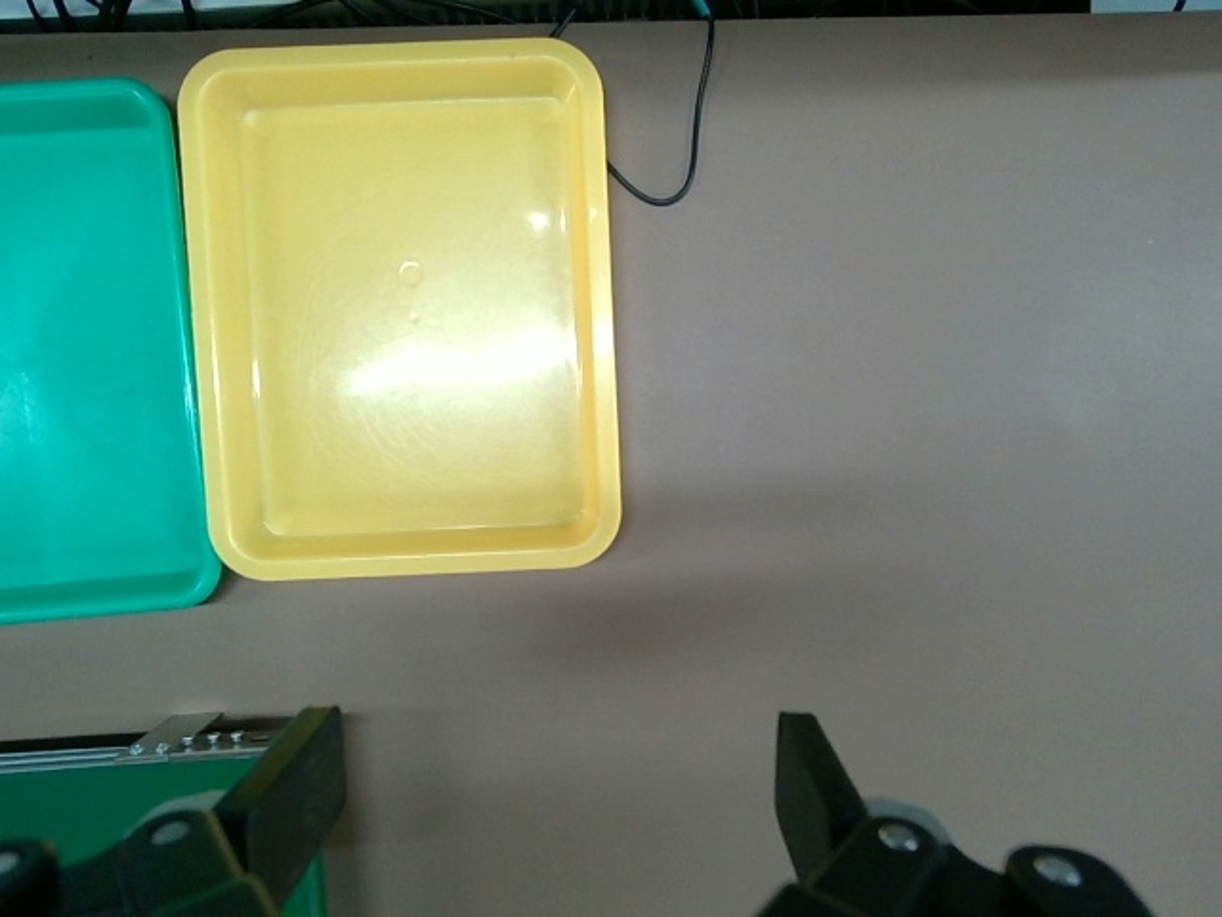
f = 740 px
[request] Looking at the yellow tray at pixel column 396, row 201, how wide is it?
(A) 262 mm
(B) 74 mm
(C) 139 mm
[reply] A
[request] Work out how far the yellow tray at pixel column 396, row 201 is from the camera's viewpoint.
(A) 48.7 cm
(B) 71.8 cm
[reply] A
